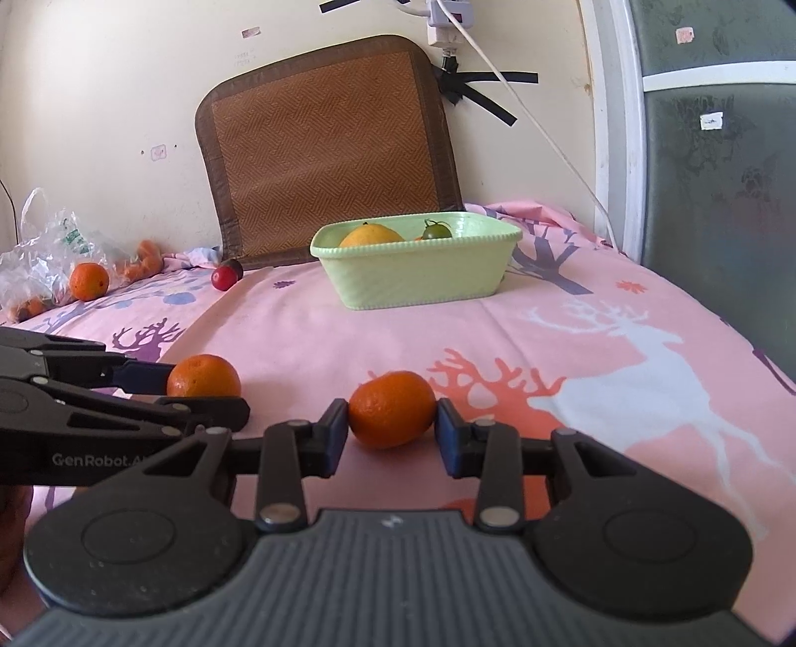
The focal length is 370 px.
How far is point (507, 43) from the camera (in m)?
0.445
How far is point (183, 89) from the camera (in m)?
0.467
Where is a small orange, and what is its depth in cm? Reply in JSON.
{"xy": [200, 376], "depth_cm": 16.7}
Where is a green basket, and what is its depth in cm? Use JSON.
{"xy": [465, 266], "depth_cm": 27.4}
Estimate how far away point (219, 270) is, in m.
0.379
